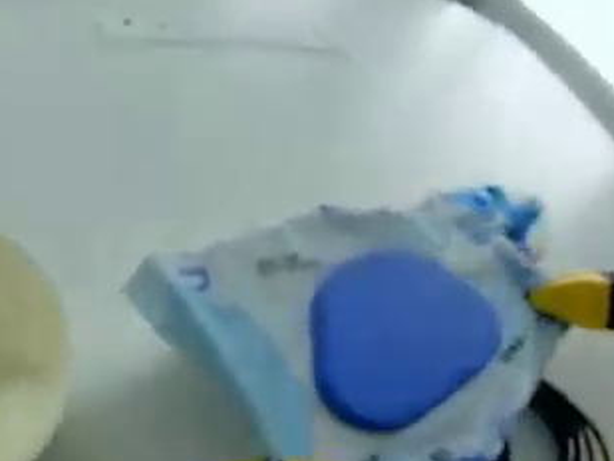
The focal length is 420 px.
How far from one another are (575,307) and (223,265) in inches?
7.08

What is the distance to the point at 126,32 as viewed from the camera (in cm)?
31.6

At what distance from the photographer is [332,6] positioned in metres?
0.577

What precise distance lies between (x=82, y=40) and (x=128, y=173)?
0.163 metres

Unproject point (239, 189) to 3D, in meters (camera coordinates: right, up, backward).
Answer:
(-0.040, 0.025, -0.251)

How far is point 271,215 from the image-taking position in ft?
0.818

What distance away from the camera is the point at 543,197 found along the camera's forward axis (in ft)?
1.580

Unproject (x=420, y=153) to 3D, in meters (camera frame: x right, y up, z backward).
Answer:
(0.106, 0.073, -0.384)

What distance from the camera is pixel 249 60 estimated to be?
360 mm

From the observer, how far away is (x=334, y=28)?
511mm

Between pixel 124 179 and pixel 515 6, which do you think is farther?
pixel 515 6

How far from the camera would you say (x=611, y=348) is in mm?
357

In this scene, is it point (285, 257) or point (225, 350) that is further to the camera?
point (285, 257)

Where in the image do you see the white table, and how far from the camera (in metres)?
(112,96), 0.258 metres

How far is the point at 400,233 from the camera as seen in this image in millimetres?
193

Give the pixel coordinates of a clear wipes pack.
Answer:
(398, 340)

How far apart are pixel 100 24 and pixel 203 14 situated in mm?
116

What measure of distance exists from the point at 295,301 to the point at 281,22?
0.407 meters

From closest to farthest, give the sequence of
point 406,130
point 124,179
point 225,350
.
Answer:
point 225,350, point 124,179, point 406,130
